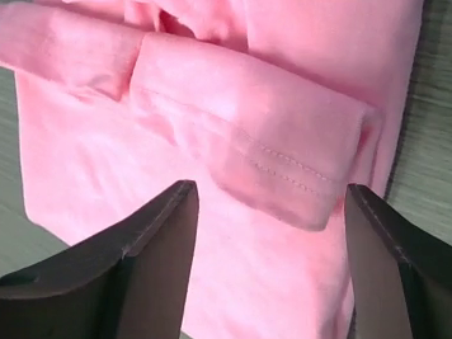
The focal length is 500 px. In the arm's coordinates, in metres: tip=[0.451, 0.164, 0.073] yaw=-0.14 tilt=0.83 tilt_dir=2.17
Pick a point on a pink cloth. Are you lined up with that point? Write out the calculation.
Pink cloth: pixel (217, 29)
Where the gripper would land if lowered vertically: (308, 172)
Gap right in the picture ≈ -0.052 m
Gap up in the picture ≈ 0.042 m
Picture right, in the arm's axes = (cos(yaw), sin(yaw)) = (cos(-0.14), sin(-0.14)) = (0.990, -0.140)
Picture up, in the arm's axes = (-sin(yaw), cos(yaw)) = (0.140, 0.990)
Move = gap right × picture right + gap up × picture up = -0.052 × (0.990, -0.140) + 0.042 × (0.140, 0.990) = (-0.046, 0.049) m
Goal = tip + move = (0.451, 0.164) + (-0.046, 0.049) = (0.405, 0.213) m
Length of the move = √((-0.046)² + 0.049²) = 0.067 m
Lined up (within 0.02 m)? 0.067 ≥ 0.02, so no
